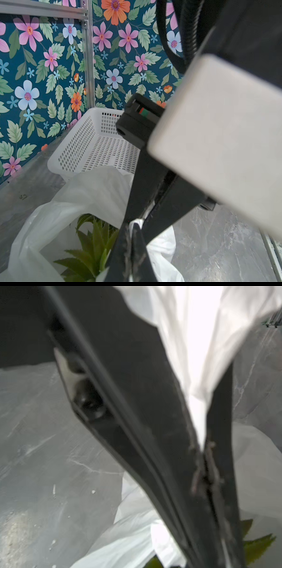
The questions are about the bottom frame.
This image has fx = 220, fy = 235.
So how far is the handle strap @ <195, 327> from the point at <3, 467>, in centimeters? It's about 40.5cm.
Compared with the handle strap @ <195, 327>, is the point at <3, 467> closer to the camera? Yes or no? No.
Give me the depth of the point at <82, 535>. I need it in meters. It's roughly 0.343m from the lens.
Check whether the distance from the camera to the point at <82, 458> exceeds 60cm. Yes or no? No.
